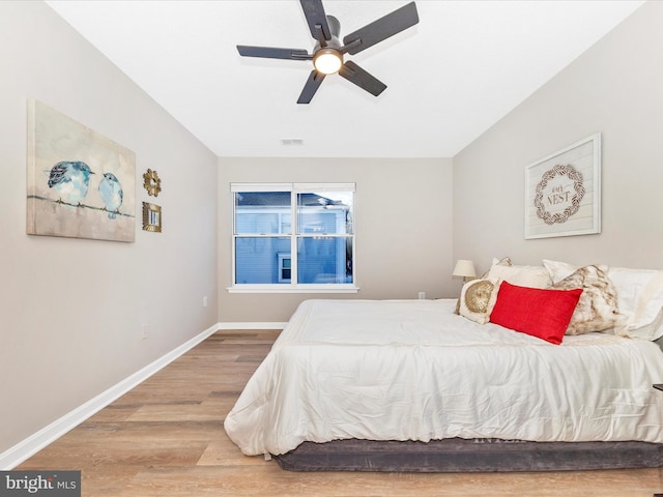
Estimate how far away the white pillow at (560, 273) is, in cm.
207.4
